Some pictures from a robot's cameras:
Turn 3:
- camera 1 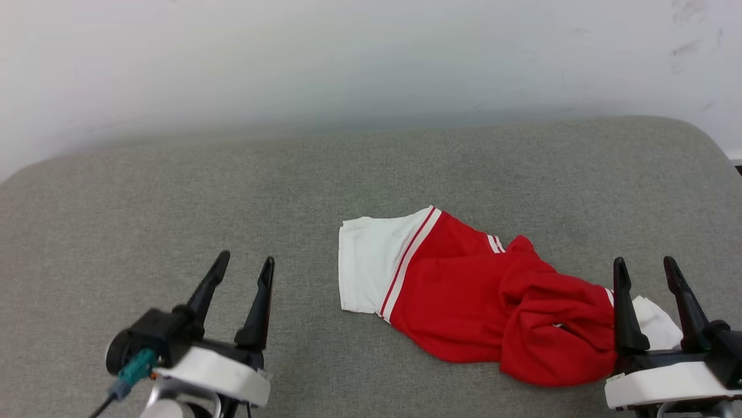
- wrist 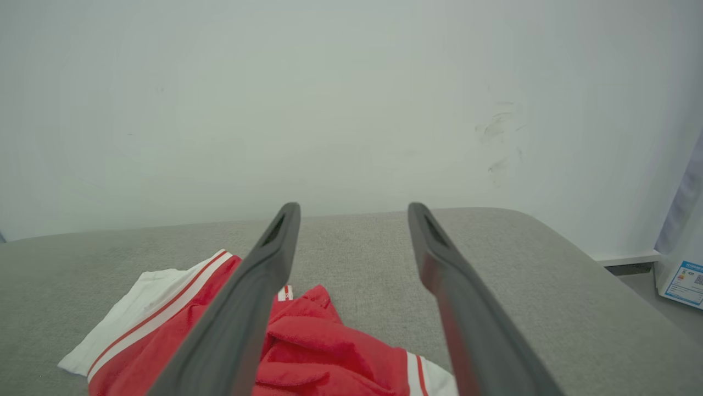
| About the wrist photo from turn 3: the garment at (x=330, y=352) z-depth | 18.2 cm |
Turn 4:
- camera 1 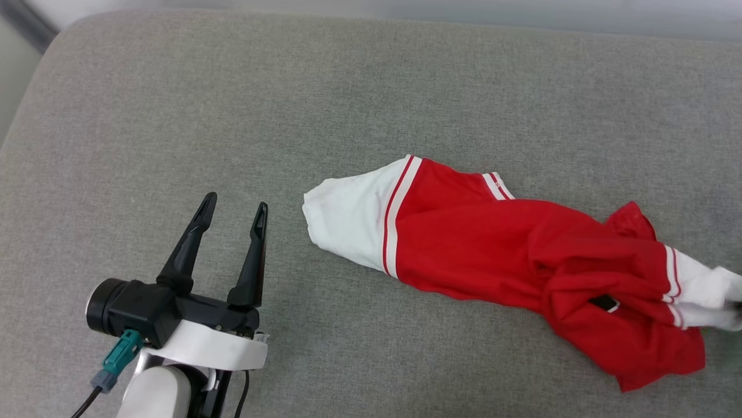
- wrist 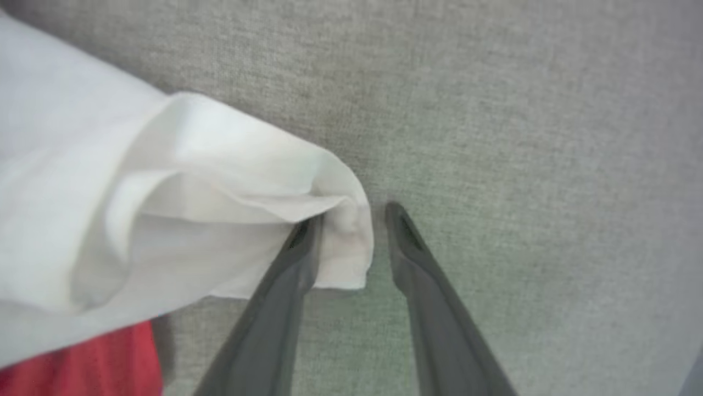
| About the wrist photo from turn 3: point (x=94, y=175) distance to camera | 64.8 cm |
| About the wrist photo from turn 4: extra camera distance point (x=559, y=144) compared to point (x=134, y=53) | 2.9 cm |
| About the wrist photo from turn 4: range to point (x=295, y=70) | 7.9 cm |
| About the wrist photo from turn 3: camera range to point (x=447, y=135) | 61.8 cm |
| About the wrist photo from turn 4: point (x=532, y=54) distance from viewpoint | 9.1 cm |
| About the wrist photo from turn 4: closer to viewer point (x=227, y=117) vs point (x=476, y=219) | point (x=227, y=117) |
